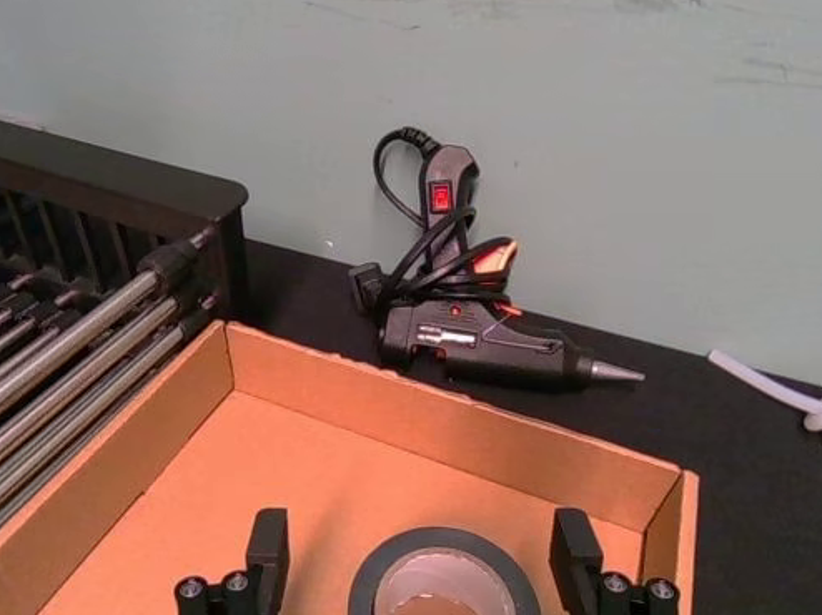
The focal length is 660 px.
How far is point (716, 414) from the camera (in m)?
0.309
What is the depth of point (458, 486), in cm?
26.9
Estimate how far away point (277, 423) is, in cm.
29.3
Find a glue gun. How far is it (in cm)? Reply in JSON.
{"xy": [478, 331], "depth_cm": 30.7}
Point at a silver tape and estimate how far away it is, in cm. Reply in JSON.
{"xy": [445, 597], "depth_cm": 23.0}
